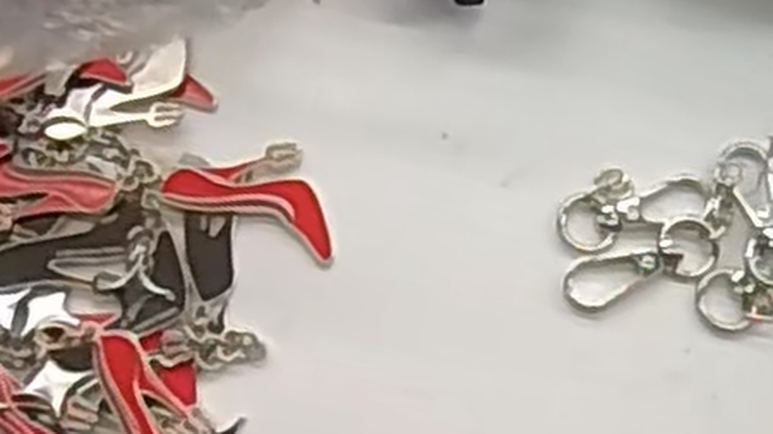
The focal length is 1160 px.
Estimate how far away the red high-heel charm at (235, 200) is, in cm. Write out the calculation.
Opposite edges: (161, 183), (332, 250)
Real size ≈ 4.8 cm
Size in the image = √((332 − 161)² + (250 − 183)²) = 184 px
Distance from the camera = focal length × real size / size in the image = 1160 × 4.8 / 184 = 30.3 cm
